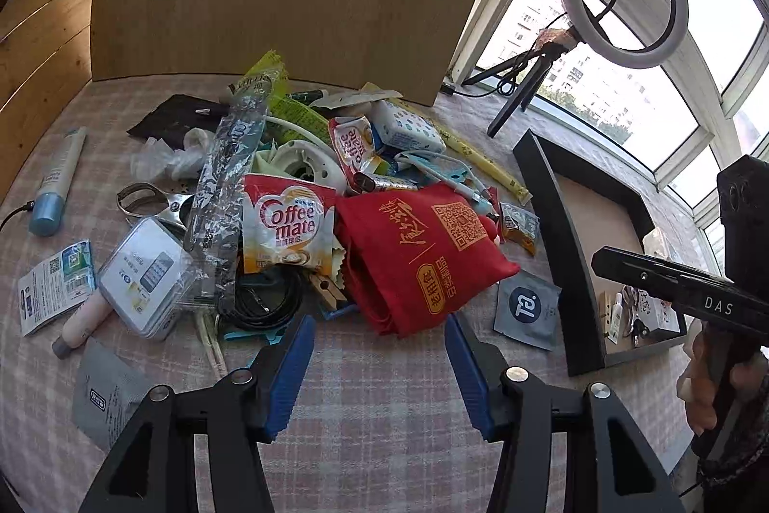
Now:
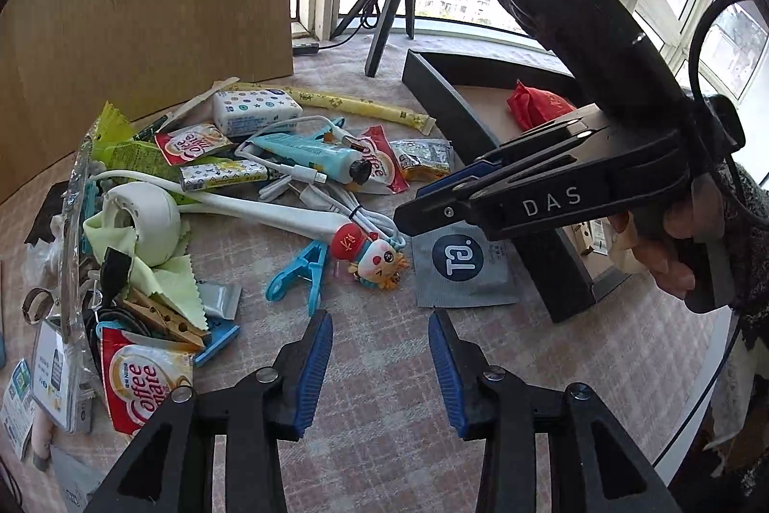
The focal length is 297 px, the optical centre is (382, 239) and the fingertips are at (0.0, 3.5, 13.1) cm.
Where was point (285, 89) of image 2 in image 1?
[429, 120]
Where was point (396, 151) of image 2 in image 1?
[504, 212]
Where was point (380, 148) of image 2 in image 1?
[494, 205]
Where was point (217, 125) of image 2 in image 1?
[378, 129]
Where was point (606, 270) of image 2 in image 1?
[615, 352]
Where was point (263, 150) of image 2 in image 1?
[415, 168]
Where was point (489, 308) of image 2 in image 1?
[534, 348]
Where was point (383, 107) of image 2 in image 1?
[499, 170]
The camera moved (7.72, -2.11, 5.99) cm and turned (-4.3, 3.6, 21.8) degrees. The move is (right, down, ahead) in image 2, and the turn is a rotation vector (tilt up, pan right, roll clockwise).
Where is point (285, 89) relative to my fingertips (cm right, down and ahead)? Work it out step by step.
In image 1: (429, 120)
Lens distortion: too large to triangulate
Depth ≈ 28.0 cm
Right of the camera ≈ -10.5 cm
Down from the camera ≈ -16.3 cm
Offset = (right, down, depth) - fingertips = (-10.5, -16.3, 28.0) - (0.0, 3.5, 13.1) = (-10.5, -19.8, 14.9) cm
Would the fingertips close on that exact spot? no
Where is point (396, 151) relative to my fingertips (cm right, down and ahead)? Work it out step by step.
In image 1: (504, 212)
Lens distortion: too large to triangulate
Depth ≈ 24.6 cm
Right of the camera ≈ 1.2 cm
Down from the camera ≈ -7.5 cm
Offset = (right, down, depth) - fingertips = (1.2, -7.5, 24.6) - (0.0, 3.5, 13.1) = (1.2, -11.0, 11.5) cm
Would the fingertips close on that exact spot? no
